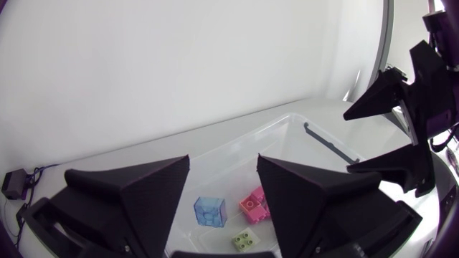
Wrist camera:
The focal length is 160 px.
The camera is 32.8 centimeters above the table.
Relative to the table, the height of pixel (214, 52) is 23.2 centimeters.
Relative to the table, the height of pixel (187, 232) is 0.0 centimeters.
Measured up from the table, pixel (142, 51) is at 26.8 centimeters.
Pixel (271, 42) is 25.7 centimeters above the table.
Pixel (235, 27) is 30.1 centimeters above the table.
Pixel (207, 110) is 5.2 centimeters above the table.
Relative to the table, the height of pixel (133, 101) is 14.0 centimeters.
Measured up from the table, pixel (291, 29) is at 30.7 centimeters.
